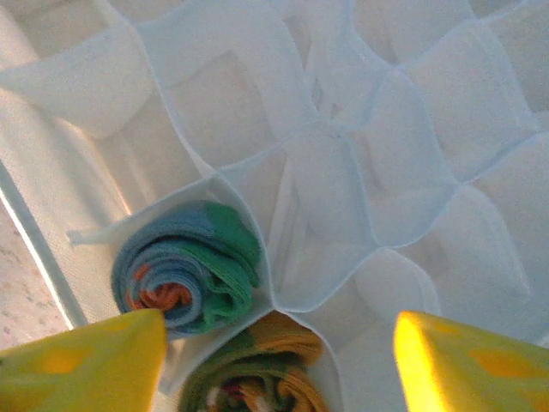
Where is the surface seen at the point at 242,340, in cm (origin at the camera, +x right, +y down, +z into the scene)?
(-1.5, 6.2, 15.4)

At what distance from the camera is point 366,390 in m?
0.209

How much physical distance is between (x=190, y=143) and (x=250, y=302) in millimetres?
122

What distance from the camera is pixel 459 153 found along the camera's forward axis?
191mm

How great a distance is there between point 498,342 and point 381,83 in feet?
0.512

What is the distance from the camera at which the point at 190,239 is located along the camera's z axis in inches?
5.82

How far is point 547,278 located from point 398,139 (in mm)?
117

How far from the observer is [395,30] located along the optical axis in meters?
0.195

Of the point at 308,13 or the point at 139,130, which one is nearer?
the point at 308,13

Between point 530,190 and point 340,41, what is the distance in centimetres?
14.2

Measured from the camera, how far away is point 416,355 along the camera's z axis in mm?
80

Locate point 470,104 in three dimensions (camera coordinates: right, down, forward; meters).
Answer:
(0.116, -0.060, 0.196)

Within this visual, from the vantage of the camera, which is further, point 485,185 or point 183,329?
point 485,185

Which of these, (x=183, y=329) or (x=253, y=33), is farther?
(x=253, y=33)

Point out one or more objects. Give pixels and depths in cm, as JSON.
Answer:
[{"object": "blue-grey sock", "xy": [184, 275], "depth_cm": 14.5}]

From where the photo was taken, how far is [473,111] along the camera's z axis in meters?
0.195

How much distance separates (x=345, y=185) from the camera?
188 mm

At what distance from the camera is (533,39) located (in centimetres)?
21.1
